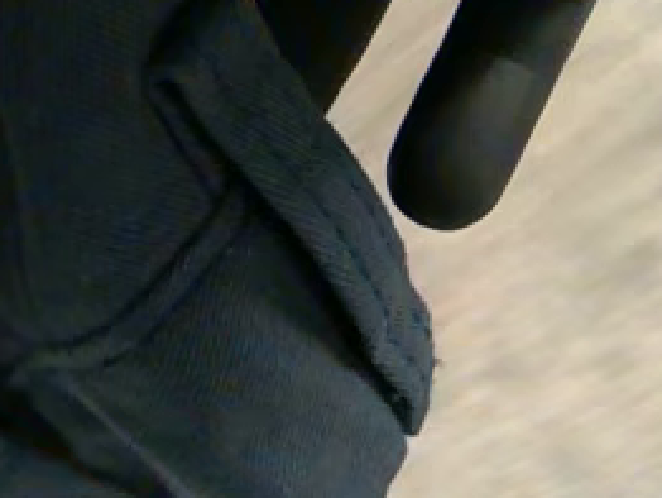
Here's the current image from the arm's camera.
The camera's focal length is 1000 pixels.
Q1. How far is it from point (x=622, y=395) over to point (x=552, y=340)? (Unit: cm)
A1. 5.2 centimeters.

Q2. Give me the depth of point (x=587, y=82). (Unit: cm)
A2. 68.0 centimeters.

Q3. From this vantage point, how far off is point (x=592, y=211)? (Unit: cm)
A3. 67.2 centimeters.

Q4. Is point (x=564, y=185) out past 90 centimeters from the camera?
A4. No.

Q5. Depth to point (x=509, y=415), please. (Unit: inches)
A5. 26.5 inches.

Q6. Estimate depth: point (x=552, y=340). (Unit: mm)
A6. 671 millimeters.

